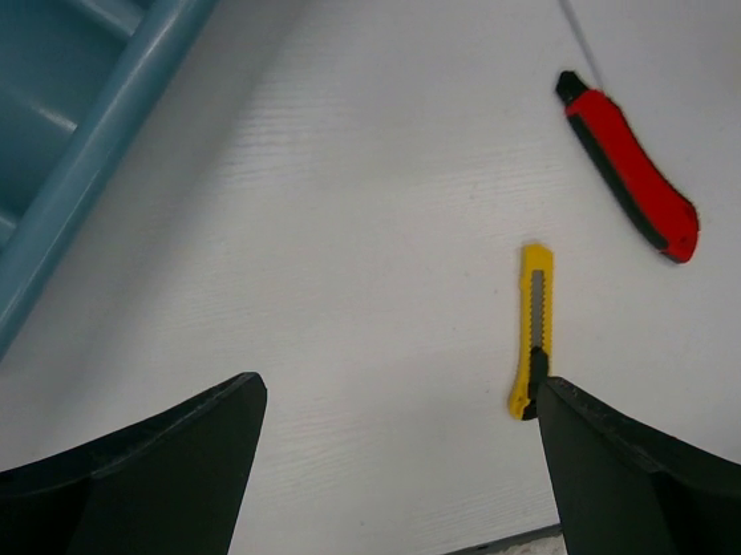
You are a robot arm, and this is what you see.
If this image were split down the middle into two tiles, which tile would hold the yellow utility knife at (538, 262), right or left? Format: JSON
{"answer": "right"}
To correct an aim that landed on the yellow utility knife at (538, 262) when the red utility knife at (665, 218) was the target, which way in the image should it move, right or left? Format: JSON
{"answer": "right"}
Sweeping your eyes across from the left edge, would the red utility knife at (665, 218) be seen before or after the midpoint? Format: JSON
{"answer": "after"}
